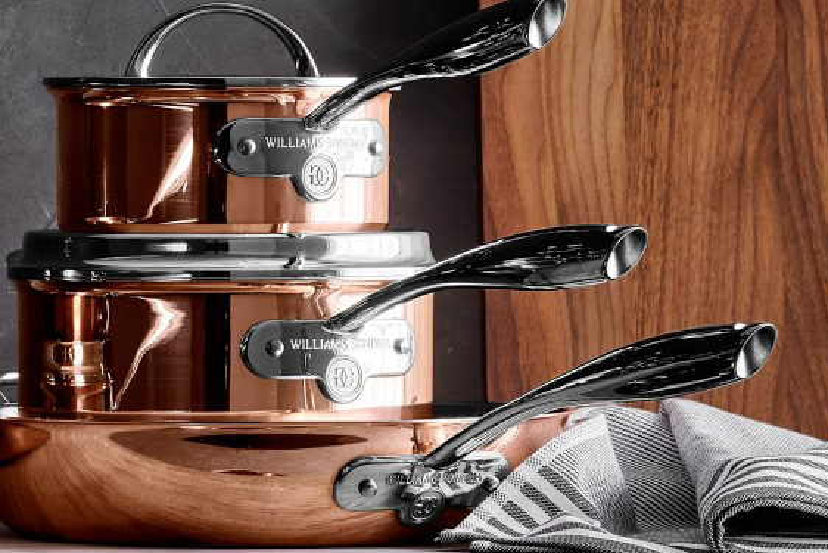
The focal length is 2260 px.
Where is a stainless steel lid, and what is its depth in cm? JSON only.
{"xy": [217, 257], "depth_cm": 105.6}
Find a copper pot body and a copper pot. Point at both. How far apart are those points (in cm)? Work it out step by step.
Copper pot body: pixel (193, 350), depth ≈ 105.5 cm
Copper pot: pixel (264, 317), depth ≈ 105.8 cm
Gap in the image plane ≈ 3.6 cm
Depth gap = 105.8 − 105.5 = 0.3 cm
Straight-line distance = √(gap in the image plane² + depth gap²) = √(3.6² + 0.3²) = 3.6 cm
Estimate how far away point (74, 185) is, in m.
1.093
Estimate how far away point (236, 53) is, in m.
1.384
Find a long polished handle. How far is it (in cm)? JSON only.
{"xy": [455, 272], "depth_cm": 104.7}
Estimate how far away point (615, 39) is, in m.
1.317
